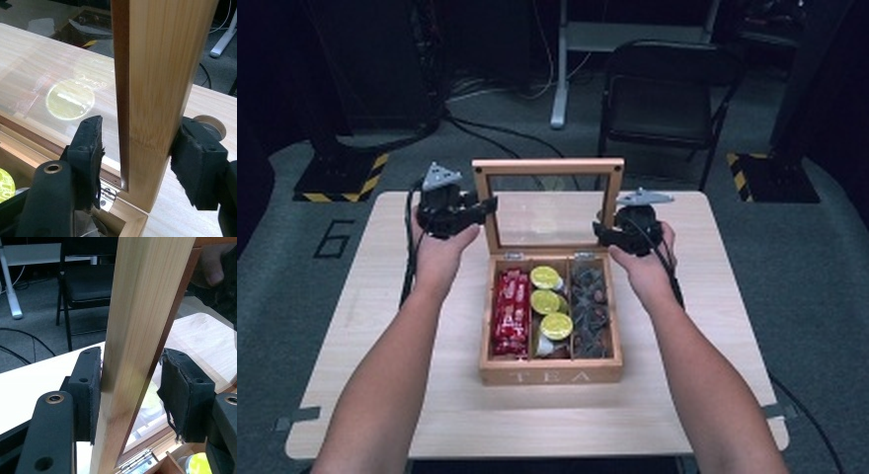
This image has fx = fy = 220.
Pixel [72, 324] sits 158 cm from the camera.
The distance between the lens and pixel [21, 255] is 163 cm.
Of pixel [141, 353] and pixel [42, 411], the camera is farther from pixel [141, 353].
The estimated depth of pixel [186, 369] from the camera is 8 cm.
